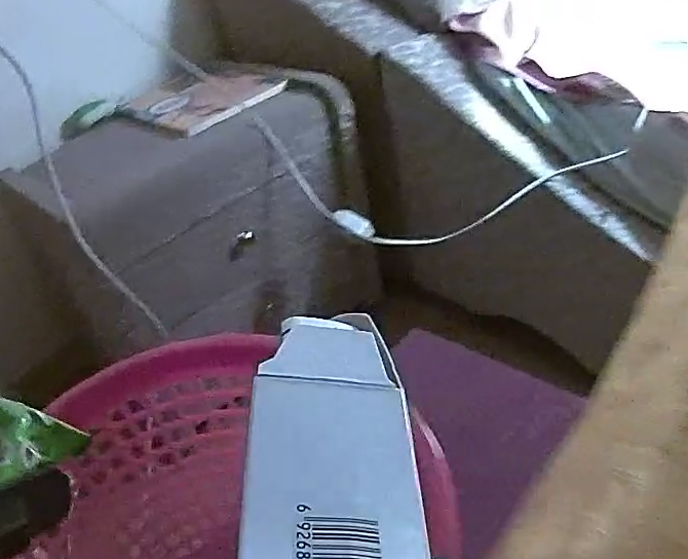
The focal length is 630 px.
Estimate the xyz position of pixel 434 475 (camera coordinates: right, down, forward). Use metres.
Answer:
(0.031, 0.065, 0.205)

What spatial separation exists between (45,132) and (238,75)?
332 mm

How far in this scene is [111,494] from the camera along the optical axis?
281 millimetres

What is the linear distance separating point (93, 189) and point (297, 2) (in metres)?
0.419

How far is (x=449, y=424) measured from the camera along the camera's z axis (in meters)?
0.443

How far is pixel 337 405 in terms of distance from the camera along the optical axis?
121 millimetres

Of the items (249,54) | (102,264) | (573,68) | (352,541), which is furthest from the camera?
(249,54)

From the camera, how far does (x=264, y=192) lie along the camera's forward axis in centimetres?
88.1

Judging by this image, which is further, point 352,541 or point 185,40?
point 185,40

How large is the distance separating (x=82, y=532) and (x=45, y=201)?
2.001 ft

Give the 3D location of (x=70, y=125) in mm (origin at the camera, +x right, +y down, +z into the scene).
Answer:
(-455, -280, 990)

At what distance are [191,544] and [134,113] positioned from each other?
0.825 m

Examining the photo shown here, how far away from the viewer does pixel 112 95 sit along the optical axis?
1.032m

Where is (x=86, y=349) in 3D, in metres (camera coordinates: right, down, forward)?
(-0.467, 0.112, 1.084)

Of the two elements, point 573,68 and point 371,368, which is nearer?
point 371,368

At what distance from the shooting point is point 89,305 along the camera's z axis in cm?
84.3

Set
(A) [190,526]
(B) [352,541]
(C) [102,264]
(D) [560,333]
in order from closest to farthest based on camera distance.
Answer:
(B) [352,541] → (A) [190,526] → (C) [102,264] → (D) [560,333]

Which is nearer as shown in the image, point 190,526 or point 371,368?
point 371,368

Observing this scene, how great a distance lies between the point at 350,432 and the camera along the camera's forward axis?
0.116 metres

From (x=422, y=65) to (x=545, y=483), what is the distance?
0.789 metres

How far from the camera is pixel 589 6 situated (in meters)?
0.895

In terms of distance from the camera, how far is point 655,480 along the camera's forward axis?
0.129m

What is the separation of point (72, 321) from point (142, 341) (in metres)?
0.312
